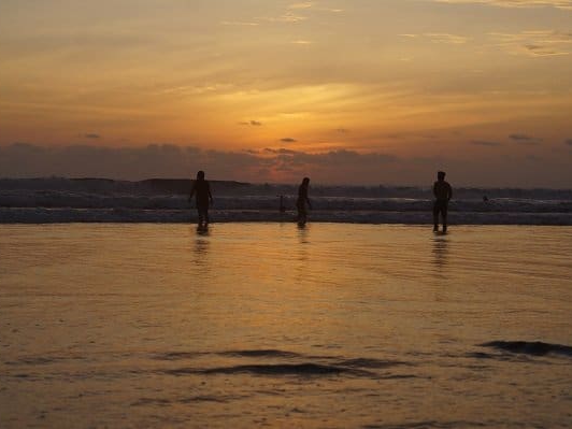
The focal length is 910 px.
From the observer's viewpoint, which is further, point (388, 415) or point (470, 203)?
point (470, 203)

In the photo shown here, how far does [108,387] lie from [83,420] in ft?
2.90

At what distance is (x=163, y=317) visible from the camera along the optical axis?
1044cm

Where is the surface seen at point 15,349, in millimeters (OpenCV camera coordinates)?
(-2490, 1247, 8360)

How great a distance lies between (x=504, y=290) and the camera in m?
13.6

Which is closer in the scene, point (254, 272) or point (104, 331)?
point (104, 331)

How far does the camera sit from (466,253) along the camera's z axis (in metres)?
21.6

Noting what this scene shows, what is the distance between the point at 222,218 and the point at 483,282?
28.5 m

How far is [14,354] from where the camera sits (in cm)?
816

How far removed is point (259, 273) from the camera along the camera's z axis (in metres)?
15.8

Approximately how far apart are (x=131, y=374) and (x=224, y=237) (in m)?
20.3

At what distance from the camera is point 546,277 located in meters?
15.7

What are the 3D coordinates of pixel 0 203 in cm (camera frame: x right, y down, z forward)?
(-1679, -63, 5340)

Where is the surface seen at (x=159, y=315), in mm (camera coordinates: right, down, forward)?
(-1476, 1181, 10607)

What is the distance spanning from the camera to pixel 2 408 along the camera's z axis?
6327 millimetres

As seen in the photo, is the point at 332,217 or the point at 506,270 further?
the point at 332,217

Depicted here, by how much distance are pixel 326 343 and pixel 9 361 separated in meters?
2.95

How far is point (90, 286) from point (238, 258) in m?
5.79

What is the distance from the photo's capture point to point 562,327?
9989mm

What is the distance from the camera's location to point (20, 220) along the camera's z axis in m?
37.9

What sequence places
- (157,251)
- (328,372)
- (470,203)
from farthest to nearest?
(470,203)
(157,251)
(328,372)

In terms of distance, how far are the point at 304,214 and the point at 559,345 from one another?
29258 mm

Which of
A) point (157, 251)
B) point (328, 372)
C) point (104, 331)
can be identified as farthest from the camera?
point (157, 251)
